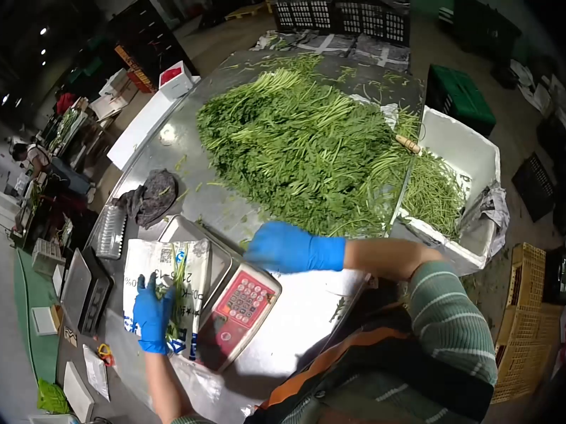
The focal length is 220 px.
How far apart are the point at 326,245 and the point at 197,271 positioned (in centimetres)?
30.9

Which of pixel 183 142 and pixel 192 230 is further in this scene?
pixel 183 142

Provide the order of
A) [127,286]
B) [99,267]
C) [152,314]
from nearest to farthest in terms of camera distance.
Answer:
1. [152,314]
2. [127,286]
3. [99,267]

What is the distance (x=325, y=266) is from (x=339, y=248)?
0.116 ft

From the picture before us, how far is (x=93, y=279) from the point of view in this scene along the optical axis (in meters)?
0.582

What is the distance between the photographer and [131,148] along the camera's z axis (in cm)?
155.9

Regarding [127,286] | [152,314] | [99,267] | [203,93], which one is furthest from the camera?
[203,93]

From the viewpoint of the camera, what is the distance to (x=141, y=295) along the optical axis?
34.6 cm

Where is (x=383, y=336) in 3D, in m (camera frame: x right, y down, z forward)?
(0.122, 0.146, 0.207)

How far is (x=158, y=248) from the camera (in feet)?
1.688

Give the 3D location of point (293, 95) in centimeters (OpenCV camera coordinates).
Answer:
(3.4, -33.7, 56.2)

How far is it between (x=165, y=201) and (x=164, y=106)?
1.496 m

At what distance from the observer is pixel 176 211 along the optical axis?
0.691 metres

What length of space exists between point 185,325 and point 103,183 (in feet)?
9.184

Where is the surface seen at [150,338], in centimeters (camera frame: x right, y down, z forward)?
(-22.8, 22.2, 27.7)

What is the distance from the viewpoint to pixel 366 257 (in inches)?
11.75

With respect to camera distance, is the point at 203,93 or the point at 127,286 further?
the point at 203,93

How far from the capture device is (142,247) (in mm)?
511

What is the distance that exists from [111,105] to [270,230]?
486.2 cm

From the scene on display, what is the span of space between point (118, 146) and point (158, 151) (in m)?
1.523

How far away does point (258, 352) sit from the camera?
0.465 meters

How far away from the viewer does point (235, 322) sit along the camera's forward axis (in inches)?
18.15

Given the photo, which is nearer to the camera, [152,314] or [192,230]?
[152,314]
